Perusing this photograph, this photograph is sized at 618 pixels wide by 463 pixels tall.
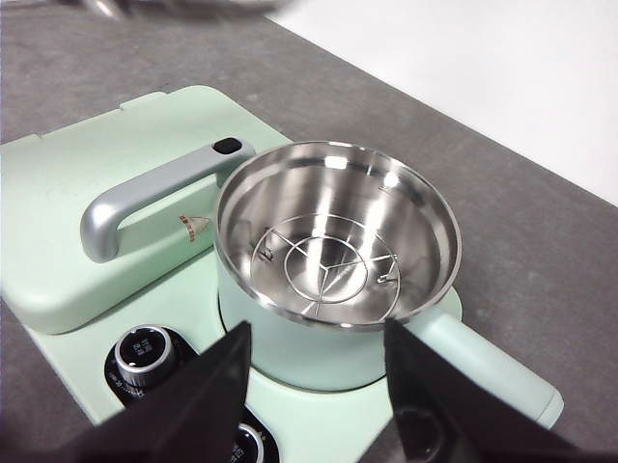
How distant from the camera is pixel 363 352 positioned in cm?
24.7

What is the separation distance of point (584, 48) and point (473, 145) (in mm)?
165

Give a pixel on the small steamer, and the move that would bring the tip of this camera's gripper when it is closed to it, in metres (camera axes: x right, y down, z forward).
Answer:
(333, 241), offset (0.012, -0.021, 0.213)

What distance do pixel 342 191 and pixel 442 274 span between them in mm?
102

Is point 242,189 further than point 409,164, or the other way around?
point 409,164

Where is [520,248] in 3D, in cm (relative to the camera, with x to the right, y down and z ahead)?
(22.3, 2.0, 47.7)

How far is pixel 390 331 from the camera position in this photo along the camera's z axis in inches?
4.45

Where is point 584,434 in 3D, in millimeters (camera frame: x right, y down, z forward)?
(212, 162, 344)

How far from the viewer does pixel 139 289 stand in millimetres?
316

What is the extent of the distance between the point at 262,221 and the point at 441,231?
125 mm

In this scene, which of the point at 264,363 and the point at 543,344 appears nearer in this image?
the point at 264,363

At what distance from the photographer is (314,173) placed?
12.58 inches

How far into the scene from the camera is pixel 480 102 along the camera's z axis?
613 millimetres

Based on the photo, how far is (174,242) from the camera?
318 millimetres

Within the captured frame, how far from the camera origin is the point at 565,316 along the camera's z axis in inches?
16.59

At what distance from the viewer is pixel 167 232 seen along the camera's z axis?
316 millimetres

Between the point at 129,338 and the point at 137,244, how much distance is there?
0.07 meters

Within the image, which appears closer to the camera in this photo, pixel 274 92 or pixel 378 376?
pixel 378 376
